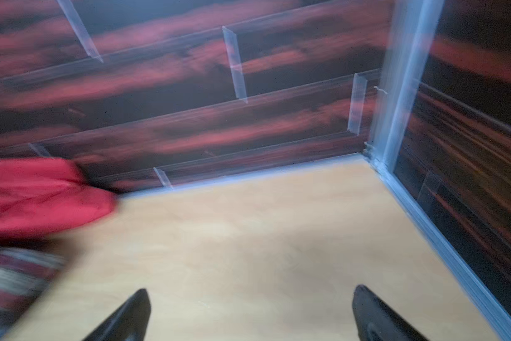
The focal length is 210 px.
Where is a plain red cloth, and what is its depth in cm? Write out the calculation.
Pixel: (9, 198)
Opposite edges: (26, 158), (30, 238)
Apparent size = √((30 - 26)² + (238 - 158)²) = 80 px
Actual size ≈ 14.4 cm
Distance from the camera = focal length × actual size / apparent size = 210 × 14.4 / 80 = 37.8 cm
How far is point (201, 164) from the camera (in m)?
0.47
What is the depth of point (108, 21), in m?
0.31
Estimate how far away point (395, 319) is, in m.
0.07
